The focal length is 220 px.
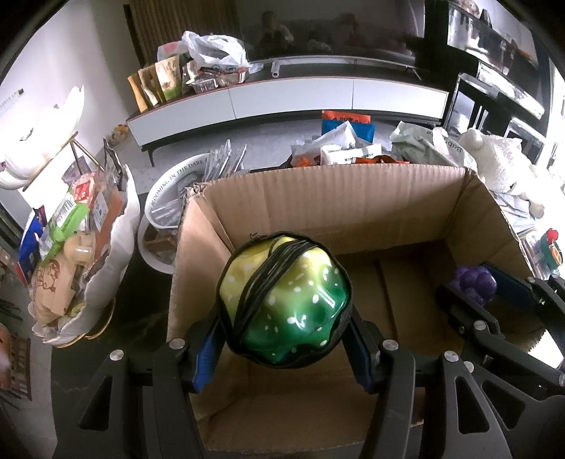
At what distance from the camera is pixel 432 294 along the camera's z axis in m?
0.210

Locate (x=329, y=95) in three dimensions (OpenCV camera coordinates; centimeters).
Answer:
(24.5, -78.9, 93.1)

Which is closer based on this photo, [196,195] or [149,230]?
[196,195]

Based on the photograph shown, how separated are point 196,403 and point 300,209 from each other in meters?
0.133

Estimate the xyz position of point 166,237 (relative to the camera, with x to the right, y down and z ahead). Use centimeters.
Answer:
(-14.1, -1.0, 23.9)

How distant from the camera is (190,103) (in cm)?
90.1

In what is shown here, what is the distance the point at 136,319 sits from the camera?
0.243 meters

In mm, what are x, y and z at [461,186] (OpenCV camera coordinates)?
(152, -50, 134)

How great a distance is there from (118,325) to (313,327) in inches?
12.44

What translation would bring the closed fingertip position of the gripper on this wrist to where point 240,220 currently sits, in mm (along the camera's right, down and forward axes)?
(-30, -52, 21)

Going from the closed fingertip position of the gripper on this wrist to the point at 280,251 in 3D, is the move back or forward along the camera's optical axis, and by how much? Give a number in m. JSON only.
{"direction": "back", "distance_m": 0.049}

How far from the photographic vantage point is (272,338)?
7.1cm

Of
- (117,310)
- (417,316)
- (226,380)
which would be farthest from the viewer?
(117,310)

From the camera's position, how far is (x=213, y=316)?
9.2cm

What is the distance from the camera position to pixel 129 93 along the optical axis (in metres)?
1.787

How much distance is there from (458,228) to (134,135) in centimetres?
151.9

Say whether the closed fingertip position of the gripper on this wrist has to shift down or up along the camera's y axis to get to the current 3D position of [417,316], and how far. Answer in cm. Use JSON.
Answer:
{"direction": "down", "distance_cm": 4.5}

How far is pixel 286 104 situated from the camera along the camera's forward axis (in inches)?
38.48

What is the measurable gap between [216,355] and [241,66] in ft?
4.290

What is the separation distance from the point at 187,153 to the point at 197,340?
144.0 cm

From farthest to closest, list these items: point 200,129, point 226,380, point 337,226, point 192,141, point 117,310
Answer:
point 192,141 > point 200,129 > point 117,310 > point 337,226 > point 226,380

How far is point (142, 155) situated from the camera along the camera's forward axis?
137.8 cm

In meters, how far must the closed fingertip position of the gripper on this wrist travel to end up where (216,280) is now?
0.049

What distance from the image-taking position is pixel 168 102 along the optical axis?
0.885 meters

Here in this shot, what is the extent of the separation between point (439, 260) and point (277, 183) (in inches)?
7.36

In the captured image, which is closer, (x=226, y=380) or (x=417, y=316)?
(x=226, y=380)
